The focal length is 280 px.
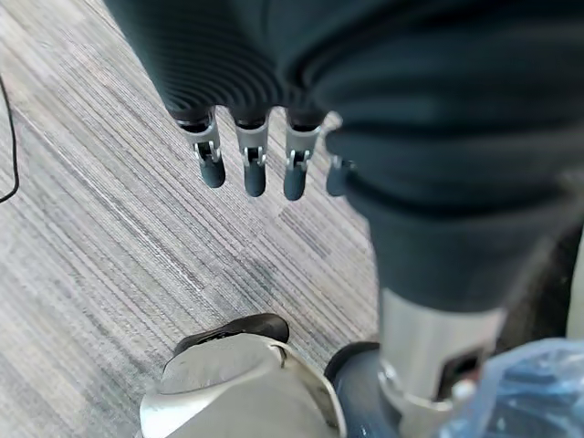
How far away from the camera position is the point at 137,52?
0.245 ft

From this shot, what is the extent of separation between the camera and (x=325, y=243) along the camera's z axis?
499 millimetres

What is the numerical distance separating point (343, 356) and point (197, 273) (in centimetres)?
27.1

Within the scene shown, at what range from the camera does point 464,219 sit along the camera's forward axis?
0.162 feet

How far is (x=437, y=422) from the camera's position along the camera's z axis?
8.2cm

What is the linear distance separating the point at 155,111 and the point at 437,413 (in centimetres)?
55.9

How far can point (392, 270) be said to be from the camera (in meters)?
0.06

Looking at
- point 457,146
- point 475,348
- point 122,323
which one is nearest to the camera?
point 457,146

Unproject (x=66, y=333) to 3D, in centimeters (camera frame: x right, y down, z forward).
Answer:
(-33.7, 14.2, 41.4)

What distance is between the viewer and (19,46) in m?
0.47

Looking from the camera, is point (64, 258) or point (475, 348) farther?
point (64, 258)

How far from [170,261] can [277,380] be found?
31.3 centimetres

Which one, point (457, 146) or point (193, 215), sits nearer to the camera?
point (457, 146)

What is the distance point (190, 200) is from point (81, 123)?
0.699 feet

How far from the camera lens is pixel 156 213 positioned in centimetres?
46.1

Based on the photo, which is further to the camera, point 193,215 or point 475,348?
point 193,215

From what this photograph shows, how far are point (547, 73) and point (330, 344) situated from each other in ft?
1.56

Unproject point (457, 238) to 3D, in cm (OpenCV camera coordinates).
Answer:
(2.9, 0.1, 5.2)

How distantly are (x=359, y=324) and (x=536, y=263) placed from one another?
373mm

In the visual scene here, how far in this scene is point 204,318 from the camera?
1.461 feet

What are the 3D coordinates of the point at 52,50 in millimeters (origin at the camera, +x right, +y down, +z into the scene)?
(-415, -312, 475)

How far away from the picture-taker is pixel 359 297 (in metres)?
0.49

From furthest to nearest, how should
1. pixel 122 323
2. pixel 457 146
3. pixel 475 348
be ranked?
1. pixel 122 323
2. pixel 475 348
3. pixel 457 146
